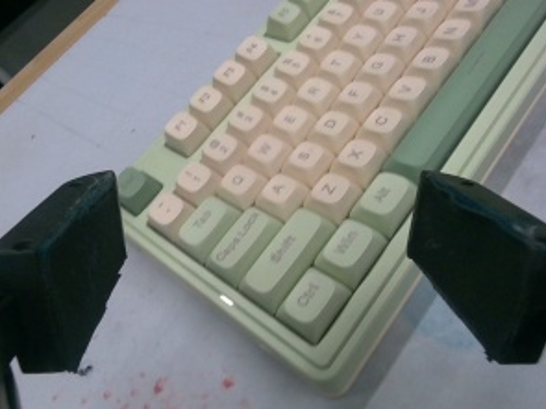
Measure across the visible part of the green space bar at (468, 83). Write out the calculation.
Real span ~ 1.6 cm
Opposite edges: (454, 72), (487, 97)
Span in the image = sqrt((487 - 454)**2 + (97 - 72)**2) = 41 px
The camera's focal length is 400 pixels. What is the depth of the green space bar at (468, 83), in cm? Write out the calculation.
Distance from the camera = focal length * real span / span in the image = 400 * 1.6 / 41 = 15.6 cm
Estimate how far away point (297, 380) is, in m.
0.153
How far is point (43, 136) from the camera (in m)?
0.317
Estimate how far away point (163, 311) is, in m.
0.191
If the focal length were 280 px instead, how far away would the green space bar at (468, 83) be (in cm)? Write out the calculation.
Distance from the camera = focal length * real span / span in the image = 280 * 1.6 / 41 = 10.9 cm
